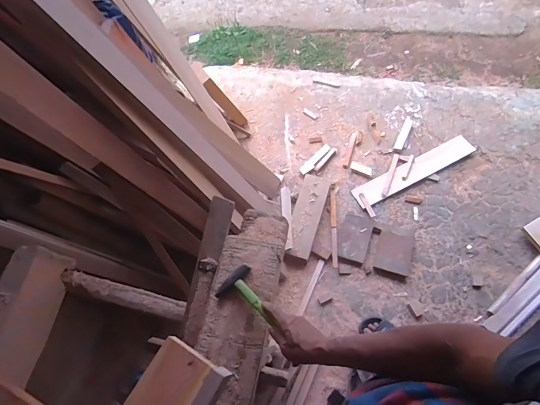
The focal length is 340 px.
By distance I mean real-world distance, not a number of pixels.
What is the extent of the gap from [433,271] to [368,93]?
0.938 meters

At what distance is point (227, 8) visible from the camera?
229.5cm

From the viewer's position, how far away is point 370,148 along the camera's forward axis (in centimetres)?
161.3

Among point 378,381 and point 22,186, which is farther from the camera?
point 22,186

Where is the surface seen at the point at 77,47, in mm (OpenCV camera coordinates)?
(-383, -310, 736)

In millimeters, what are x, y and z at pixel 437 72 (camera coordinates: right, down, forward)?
(931, -719, 1869)

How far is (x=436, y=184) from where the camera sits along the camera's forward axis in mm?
1515

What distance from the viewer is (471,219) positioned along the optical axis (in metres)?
1.432

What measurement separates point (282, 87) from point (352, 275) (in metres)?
1.044

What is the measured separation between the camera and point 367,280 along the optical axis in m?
1.388

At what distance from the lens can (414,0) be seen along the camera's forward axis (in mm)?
2127

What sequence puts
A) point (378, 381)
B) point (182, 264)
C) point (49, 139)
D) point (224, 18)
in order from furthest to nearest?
1. point (224, 18)
2. point (182, 264)
3. point (49, 139)
4. point (378, 381)

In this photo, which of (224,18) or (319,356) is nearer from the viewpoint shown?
(319,356)

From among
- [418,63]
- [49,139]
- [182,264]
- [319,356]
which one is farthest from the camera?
[418,63]

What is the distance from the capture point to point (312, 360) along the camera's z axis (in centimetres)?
55.4

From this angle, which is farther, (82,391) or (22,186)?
(82,391)

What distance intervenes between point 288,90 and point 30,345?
1504mm

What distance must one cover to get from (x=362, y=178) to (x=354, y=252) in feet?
1.186

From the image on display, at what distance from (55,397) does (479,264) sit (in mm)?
1640

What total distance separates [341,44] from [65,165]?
170.0 centimetres

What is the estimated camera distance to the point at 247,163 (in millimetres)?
1447

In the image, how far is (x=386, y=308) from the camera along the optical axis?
52.51 inches

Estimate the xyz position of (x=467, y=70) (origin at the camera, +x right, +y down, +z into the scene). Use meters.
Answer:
(1.090, -0.723, 1.847)
